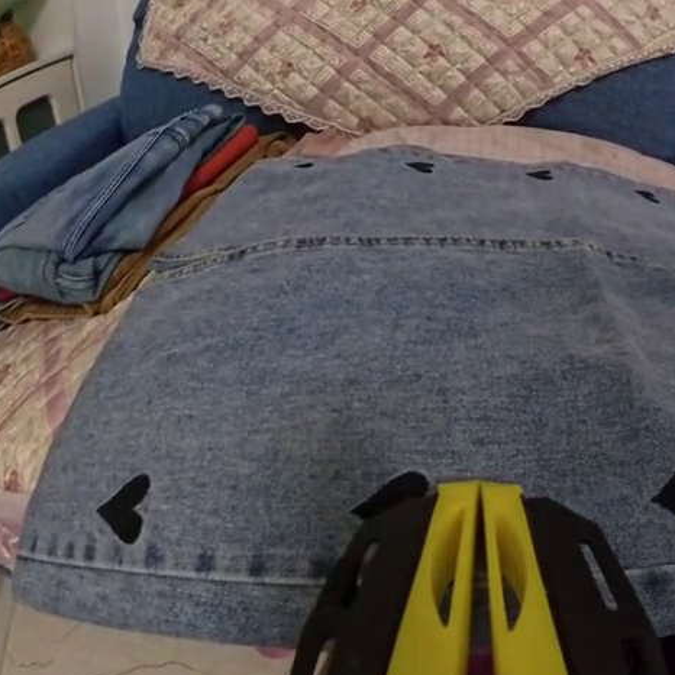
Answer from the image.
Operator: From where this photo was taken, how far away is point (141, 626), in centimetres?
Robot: 48.7
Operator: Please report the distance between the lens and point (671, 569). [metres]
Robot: 0.327
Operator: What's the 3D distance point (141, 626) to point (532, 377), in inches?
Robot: 29.0
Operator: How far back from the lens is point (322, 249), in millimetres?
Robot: 1050
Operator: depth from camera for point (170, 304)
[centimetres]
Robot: 104.2
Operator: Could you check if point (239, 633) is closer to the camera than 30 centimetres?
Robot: Nope.
